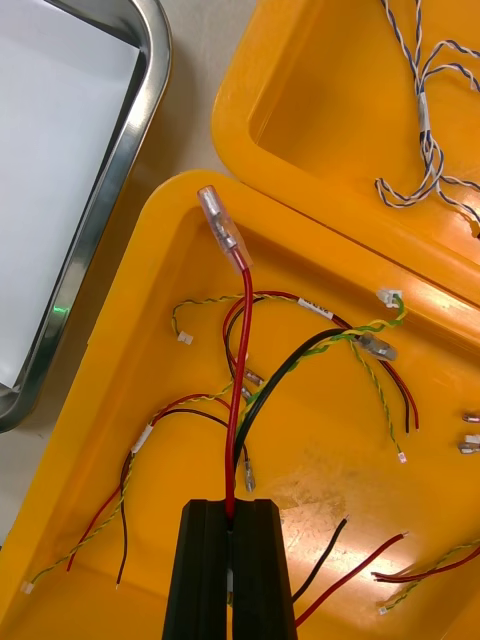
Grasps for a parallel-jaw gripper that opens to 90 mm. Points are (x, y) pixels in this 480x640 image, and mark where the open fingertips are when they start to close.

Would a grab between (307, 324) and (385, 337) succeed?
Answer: No

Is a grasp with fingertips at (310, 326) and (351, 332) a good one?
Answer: No

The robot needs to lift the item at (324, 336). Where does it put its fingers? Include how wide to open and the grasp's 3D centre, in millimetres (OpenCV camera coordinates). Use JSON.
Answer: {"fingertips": [[330, 354], [339, 300]], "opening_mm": 30, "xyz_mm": [55, 5, 209]}

